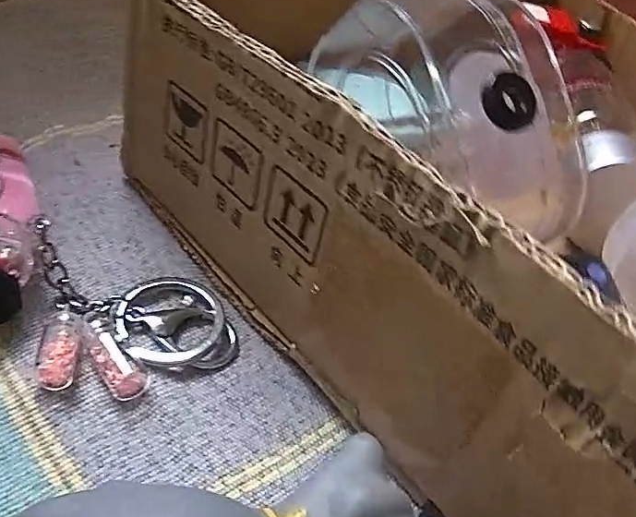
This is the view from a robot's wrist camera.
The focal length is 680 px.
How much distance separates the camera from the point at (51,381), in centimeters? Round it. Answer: 17 centimeters
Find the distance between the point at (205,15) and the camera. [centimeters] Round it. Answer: 17 centimeters
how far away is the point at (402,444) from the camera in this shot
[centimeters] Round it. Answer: 16 centimeters
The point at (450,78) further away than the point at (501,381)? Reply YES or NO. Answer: YES
